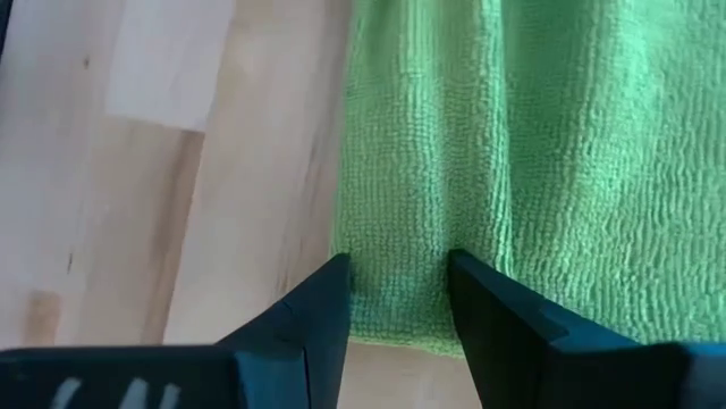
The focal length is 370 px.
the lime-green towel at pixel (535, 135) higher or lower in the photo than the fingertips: higher
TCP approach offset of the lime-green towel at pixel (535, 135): 0.8 centimetres
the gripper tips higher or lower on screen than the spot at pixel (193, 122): lower
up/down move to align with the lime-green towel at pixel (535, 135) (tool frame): up: 3.8 centimetres
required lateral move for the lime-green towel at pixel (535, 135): right
